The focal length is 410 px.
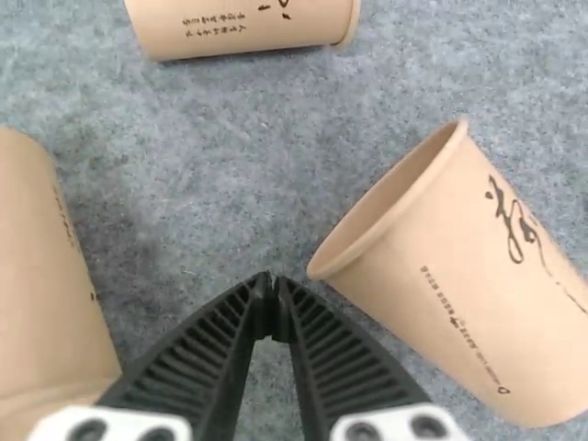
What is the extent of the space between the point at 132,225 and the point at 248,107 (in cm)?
7.3

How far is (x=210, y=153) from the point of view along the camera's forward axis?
0.588ft

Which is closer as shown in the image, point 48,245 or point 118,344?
point 48,245

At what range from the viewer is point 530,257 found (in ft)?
0.393

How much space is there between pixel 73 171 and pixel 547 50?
254 millimetres

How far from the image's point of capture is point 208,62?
194mm

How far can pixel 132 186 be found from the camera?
170 millimetres

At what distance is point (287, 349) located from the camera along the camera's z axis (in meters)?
0.158

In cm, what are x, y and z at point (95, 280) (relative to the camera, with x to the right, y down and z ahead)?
(-7.8, 2.2, 15.6)

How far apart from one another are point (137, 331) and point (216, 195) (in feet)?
0.198

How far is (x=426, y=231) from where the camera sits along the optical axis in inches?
4.44

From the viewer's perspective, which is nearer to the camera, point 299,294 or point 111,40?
point 299,294

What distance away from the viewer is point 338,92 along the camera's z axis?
0.201m

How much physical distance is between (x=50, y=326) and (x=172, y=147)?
9.1 centimetres

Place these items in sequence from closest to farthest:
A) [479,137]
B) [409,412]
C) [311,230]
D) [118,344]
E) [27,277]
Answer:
[409,412]
[27,277]
[118,344]
[311,230]
[479,137]

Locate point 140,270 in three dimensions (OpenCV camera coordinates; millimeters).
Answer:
(-63, 19, 159)

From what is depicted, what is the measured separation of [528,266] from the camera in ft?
0.389

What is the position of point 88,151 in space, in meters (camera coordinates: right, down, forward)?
(-0.089, -0.029, 0.172)

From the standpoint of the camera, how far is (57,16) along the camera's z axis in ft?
0.616

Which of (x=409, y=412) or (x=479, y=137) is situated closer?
(x=409, y=412)

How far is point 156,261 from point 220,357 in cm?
7.7

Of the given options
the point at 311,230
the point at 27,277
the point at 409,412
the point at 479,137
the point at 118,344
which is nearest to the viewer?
the point at 409,412

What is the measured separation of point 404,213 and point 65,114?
149 mm
